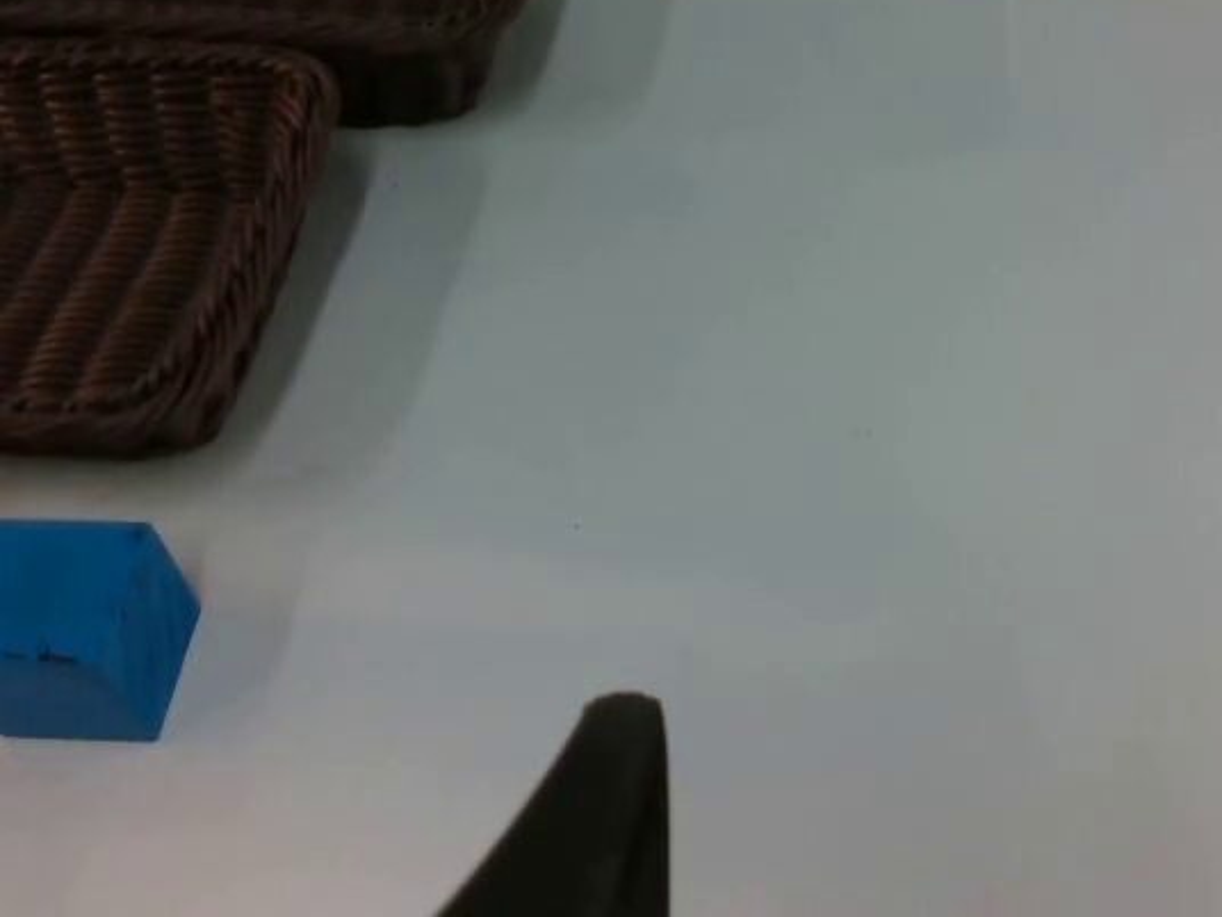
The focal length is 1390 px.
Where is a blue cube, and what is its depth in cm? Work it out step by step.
Location: (80, 633)
Opposite edges: (100, 523), (100, 740)
Size in the image = 740 - 523 = 217 px
Real size: about 6.6 cm
Distance = focal length * real size / size in the image = 1390 * 6.6 / 217 = 42.3 cm
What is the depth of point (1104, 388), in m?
0.51
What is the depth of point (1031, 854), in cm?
39.6
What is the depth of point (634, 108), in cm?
62.2
